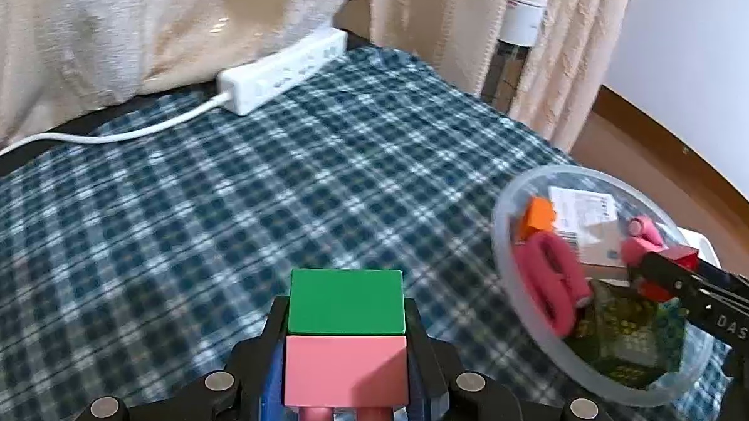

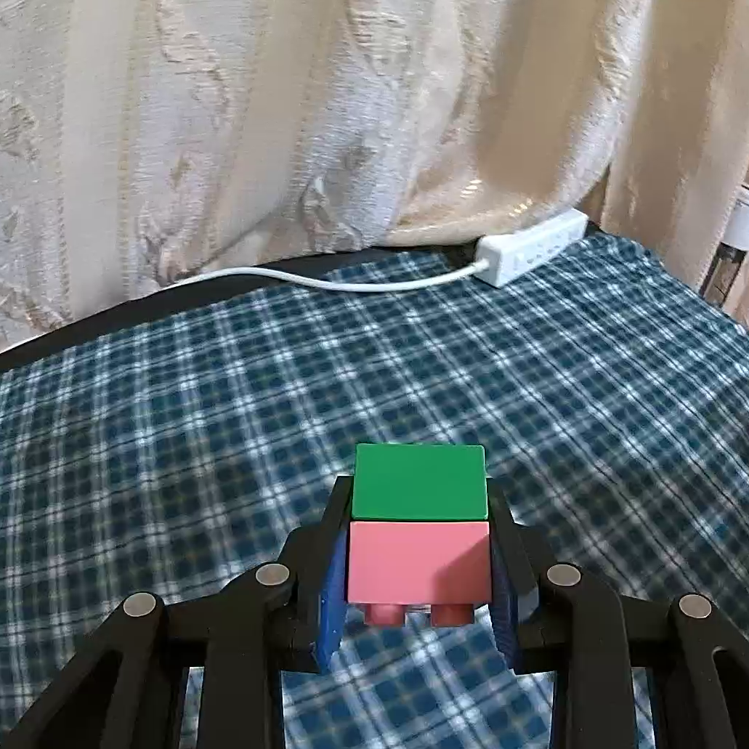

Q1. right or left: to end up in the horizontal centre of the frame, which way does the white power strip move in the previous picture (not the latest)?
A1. right

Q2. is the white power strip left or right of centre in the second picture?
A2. right

